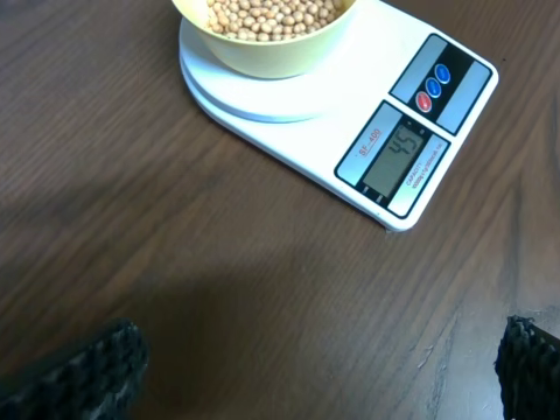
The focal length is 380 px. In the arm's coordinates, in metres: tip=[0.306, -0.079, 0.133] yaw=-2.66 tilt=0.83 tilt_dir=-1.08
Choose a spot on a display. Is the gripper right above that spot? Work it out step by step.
Display: at (401, 147)
Spot straight below the gripper: (324, 353)
Error right in the picture ≈ 0.050 m
Error up in the picture ≈ 0.128 m
Picture right, in the arm's axes = (cos(yaw), sin(yaw)) = (cos(-2.66), sin(-2.66)) = (-0.886, -0.463)
Picture up, in the arm's axes = (-sin(yaw), cos(yaw)) = (0.463, -0.886)
Move = error right × picture right + error up × picture up = 0.050 × (-0.886, -0.463) + 0.128 × (0.463, -0.886) = (0.015, -0.137) m
Target = tip + move = (0.306, -0.079) + (0.015, -0.137) = (0.321, -0.216) m
Length of the move = √(0.015² + (-0.137)²) = 0.138 m
Lined up (within 0.02 m)? 0.138 ≥ 0.02, so no
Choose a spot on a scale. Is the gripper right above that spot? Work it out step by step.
Scale: at (365, 121)
Spot straight below the gripper: (324, 353)
Error right in the picture ≈ 0.026 m
Error up in the picture ≈ 0.145 m
Picture right, in the arm's axes = (cos(yaw), sin(yaw)) = (cos(-2.66), sin(-2.66)) = (-0.886, -0.463)
Picture up, in the arm's axes = (-sin(yaw), cos(yaw)) = (0.463, -0.886)
Move = error right × picture right + error up × picture up = 0.026 × (-0.886, -0.463) + 0.145 × (0.463, -0.886) = (0.044, -0.141) m
Target = tip + move = (0.306, -0.079) + (0.044, -0.141) = (0.350, -0.220) m
Length of the move = √(0.044² + (-0.141)²) = 0.148 m
Lined up (within 0.02 m)? 0.148 ≥ 0.02, so no
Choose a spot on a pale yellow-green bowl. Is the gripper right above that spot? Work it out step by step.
Pale yellow-green bowl: at (274, 58)
Spot straight below the gripper: (324, 353)
Error right in the picture ≈ -0.030 m
Error up in the picture ≈ 0.154 m
Picture right, in the arm's axes = (cos(yaw), sin(yaw)) = (cos(-2.66), sin(-2.66)) = (-0.886, -0.463)
Picture up, in the arm's axes = (-sin(yaw), cos(yaw)) = (0.463, -0.886)
Move = error right × picture right + error up × picture up = -0.030 × (-0.886, -0.463) + 0.154 × (0.463, -0.886) = (0.098, -0.123) m
Target = tip + move = (0.306, -0.079) + (0.098, -0.123) = (0.404, -0.202) m
Length of the move = √(0.098² + (-0.123)²) = 0.157 m
Lined up (within 0.02 m)? 0.157 ≥ 0.02, so no
